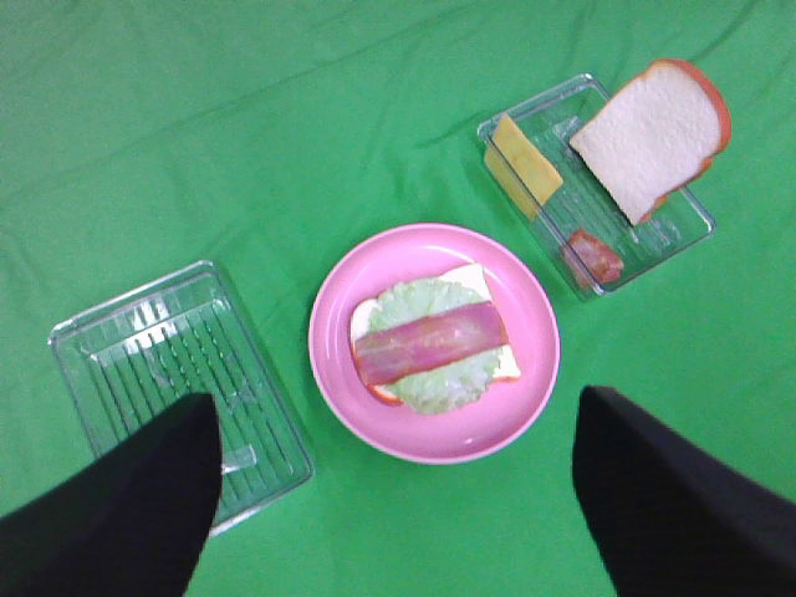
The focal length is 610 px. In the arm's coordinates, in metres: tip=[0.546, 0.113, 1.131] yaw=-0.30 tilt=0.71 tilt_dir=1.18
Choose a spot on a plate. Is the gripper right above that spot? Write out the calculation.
Plate: pixel (413, 251)
Where the gripper would land: (341, 475)
Error right in the picture ≈ 0.056 m
Error up in the picture ≈ 0.191 m
Picture right, in the arm's axes = (cos(yaw), sin(yaw)) = (cos(-0.30), sin(-0.30)) = (0.955, -0.296)
Picture up, in the arm's axes = (-sin(yaw), cos(yaw)) = (0.296, 0.955)
Move = error right × picture right + error up × picture up = 0.056 × (0.955, -0.296) + 0.191 × (0.296, 0.955) = (0.110, 0.166) m
New position = tip + move = (0.546, 0.113) + (0.110, 0.166) = (0.656, 0.279) m
Distance to move = √(0.110² + 0.166²) = 0.199 m
Lined up (within 0.02 m)? 0.199 ≥ 0.02, so no
